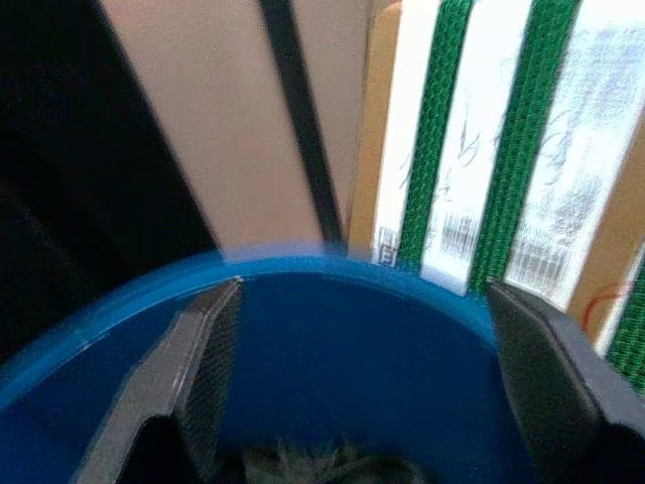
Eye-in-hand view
Assess if the point at <226, 384> is at a larger distance from the camera than the point at <114, 440>. Yes or no? -> Yes
Assess if the point at <567, 375> is at a larger distance from the camera than the point at <533, 299>. Yes or no? -> No
If I'm looking through this camera, how far away is the point at <522, 394>, in inches? -> I'd estimate 3.5 inches.
Work out how far the point at <571, 370> is from the camera's viewpoint. Measure in inches. -> It's 2.9 inches away.
How long would a straight line from the point at <218, 316> to the point at <114, 440> be, in inches? -> About 1.2 inches apart.
Give the depth of the point at <218, 316> relative to the camera. Measure in inches. -> Somewhere near 3.4 inches.
How far does the point at <533, 299> sit from the point at <567, 375>, in inches? -> Approximately 1.0 inches.
